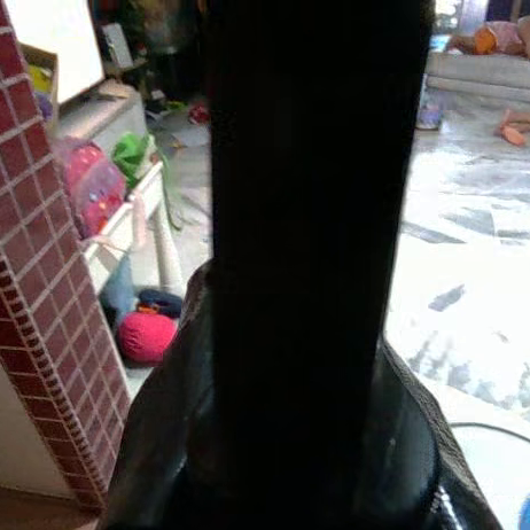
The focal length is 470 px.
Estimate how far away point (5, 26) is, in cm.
53.5
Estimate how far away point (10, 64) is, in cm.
54.5
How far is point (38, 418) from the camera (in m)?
0.707
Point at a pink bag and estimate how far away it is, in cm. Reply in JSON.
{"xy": [94, 180], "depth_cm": 87.6}
